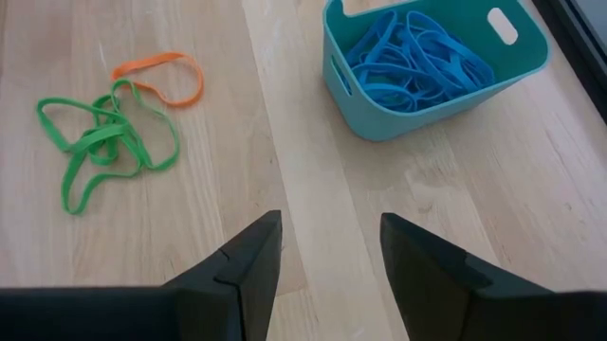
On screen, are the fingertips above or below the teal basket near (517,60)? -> In the frame, the fingertips are below the teal basket near (517,60).
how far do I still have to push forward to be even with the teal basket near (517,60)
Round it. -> Only counting the approach direction, the teal basket near (517,60) is forward of the fingertip plane by 6 inches.
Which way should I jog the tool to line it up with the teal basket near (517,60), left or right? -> Relative to my fingers, the teal basket near (517,60) is on my right.
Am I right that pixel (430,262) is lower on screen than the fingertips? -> Yes.
